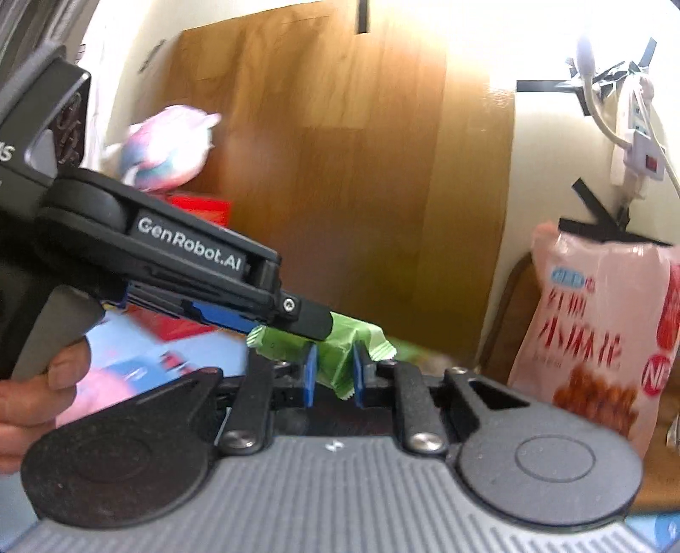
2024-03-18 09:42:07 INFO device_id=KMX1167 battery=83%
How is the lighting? Bright, washed out at the top right
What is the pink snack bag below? The pink snack bag is below the white power strip on the wall.
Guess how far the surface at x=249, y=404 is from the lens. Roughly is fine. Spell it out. Three inches.
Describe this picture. Two black grippers, one of them held by a hand, meet at a small green packet, with a wooden board, a pink snack bag and a power strip behind them.
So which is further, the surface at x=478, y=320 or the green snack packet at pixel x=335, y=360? The surface at x=478, y=320.
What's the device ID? KMX1167
